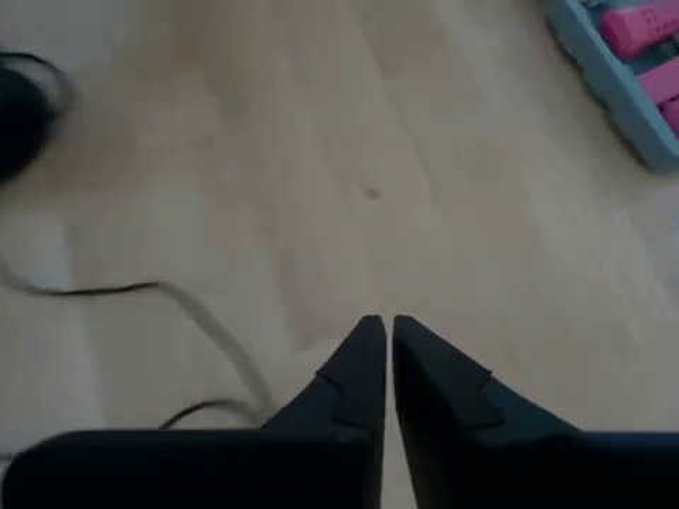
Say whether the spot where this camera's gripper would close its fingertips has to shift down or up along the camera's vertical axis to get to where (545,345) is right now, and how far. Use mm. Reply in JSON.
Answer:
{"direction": "down", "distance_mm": 22}

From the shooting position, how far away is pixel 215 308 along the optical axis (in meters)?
0.21

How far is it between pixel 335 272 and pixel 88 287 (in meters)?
0.11

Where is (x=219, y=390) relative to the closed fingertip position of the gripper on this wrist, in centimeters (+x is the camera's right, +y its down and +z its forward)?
(-6.4, 4.1, 9.2)

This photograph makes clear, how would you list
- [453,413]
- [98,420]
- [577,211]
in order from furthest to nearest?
[577,211] → [98,420] → [453,413]

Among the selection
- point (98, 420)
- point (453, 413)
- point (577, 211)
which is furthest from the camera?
point (577, 211)

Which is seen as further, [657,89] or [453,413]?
[657,89]

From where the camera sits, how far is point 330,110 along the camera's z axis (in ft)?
0.77

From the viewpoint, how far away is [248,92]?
0.24m

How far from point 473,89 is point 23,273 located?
23.8cm

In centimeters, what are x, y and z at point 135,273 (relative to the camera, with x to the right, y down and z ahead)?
(-9.5, 0.9, 21.3)

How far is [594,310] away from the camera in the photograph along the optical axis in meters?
0.21

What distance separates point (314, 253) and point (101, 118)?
0.13m

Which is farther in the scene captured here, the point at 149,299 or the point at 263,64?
the point at 263,64

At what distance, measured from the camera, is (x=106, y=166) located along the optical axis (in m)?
0.23

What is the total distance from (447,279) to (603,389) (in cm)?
8.5

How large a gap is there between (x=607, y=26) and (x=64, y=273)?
0.936 ft

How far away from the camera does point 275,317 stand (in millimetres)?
209

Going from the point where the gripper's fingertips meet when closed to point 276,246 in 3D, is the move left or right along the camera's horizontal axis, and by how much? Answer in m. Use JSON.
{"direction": "left", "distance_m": 0.041}

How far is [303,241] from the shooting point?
21.8cm

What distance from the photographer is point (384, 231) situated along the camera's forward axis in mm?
220

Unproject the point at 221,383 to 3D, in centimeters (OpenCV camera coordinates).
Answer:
(-5.2, 5.7, 20.2)

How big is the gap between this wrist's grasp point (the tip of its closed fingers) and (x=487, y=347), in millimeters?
115

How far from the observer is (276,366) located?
0.20m

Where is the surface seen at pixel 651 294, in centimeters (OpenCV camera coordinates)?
(14.8, 1.9, 21.4)

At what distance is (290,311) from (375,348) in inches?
5.09

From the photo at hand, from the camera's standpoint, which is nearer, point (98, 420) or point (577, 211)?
point (98, 420)
